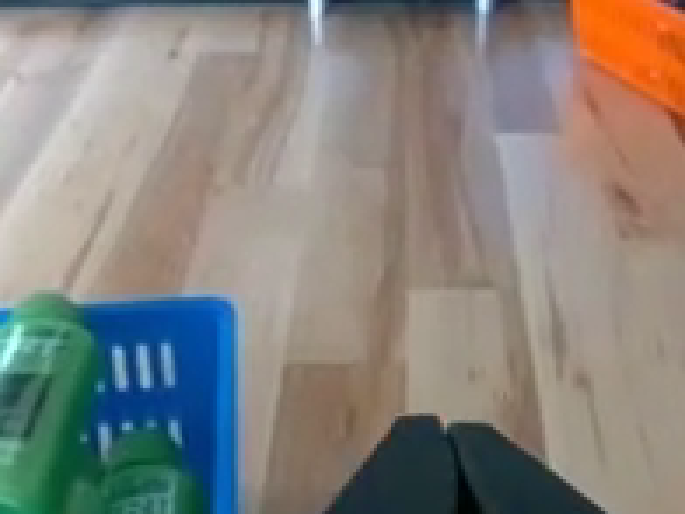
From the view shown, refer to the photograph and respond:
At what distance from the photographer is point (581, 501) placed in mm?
84

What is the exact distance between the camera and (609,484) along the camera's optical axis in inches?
13.57

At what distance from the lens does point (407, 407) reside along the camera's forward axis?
381mm

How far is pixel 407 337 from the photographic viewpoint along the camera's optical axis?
41.7cm

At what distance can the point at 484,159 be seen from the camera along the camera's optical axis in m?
0.546

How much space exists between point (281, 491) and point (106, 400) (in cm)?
6.0

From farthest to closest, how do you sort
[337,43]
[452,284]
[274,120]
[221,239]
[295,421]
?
[337,43], [274,120], [221,239], [452,284], [295,421]

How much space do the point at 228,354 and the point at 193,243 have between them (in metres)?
0.182

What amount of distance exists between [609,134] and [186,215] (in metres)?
0.215

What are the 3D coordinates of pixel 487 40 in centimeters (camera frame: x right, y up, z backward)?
(8.7, 13.0, -68.6)

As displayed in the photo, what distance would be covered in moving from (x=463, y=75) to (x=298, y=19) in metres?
0.142

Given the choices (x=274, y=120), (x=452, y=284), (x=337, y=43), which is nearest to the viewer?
(x=452, y=284)

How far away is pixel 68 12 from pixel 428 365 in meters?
0.459

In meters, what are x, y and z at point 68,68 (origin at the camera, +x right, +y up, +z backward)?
(-0.160, 0.110, -0.666)

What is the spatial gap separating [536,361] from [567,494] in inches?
12.60

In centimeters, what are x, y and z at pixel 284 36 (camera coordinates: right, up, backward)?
(-3.6, 13.5, -70.3)

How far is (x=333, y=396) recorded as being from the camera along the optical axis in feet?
1.267

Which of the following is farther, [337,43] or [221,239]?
[337,43]

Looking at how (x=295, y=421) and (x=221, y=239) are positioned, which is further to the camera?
(x=221, y=239)

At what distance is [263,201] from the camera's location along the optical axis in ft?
1.682

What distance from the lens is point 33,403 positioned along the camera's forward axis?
0.887ft

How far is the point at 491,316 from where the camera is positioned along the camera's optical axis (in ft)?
1.400

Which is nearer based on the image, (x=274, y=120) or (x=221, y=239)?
(x=221, y=239)
